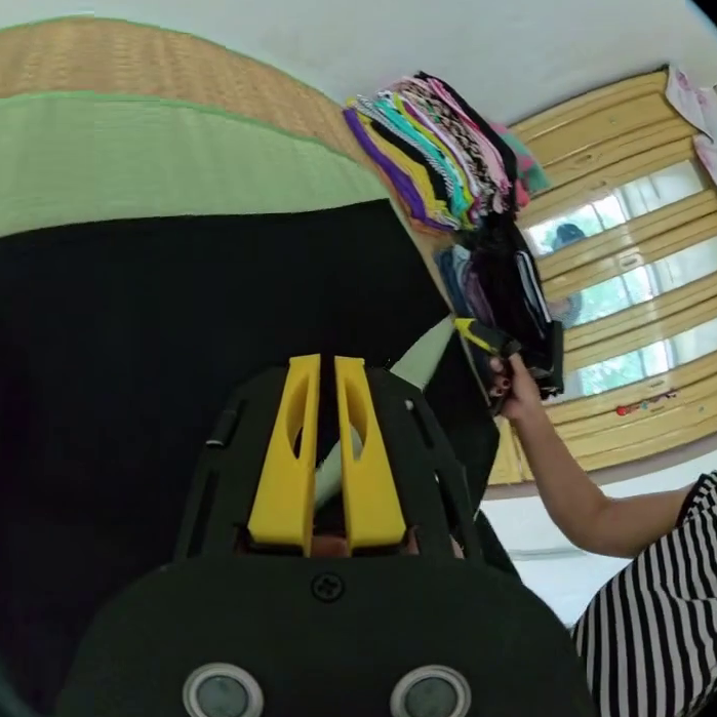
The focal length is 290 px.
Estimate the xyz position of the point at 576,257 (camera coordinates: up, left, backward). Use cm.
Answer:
(59.8, -130.6, -138.7)

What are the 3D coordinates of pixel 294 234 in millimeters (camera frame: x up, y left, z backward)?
(179, 88, -386)

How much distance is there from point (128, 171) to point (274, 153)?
27.8 cm

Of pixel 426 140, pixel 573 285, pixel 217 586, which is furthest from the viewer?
pixel 573 285

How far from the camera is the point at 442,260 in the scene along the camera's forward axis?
2.882 feet

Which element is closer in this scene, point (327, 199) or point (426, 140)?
point (327, 199)

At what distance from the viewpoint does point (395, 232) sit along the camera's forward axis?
0.686 m

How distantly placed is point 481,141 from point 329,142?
45.0 centimetres

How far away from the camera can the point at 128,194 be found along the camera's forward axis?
0.203m

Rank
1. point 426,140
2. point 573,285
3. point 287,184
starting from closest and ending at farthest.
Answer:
point 287,184, point 426,140, point 573,285

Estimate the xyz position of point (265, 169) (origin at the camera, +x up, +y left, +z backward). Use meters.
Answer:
(0.298, 0.139, -0.381)

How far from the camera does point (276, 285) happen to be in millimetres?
326

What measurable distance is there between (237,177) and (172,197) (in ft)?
0.388

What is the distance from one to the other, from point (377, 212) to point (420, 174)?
0.249m

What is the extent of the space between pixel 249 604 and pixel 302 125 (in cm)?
76.9

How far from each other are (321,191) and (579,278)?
1686mm

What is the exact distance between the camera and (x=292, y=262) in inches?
14.30

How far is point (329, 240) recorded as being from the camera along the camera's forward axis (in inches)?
17.65

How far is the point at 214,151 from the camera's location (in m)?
0.310

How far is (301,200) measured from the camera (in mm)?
426

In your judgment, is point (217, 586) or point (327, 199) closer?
point (217, 586)

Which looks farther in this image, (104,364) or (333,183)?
(333,183)

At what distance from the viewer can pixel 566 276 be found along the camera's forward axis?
145.2 cm
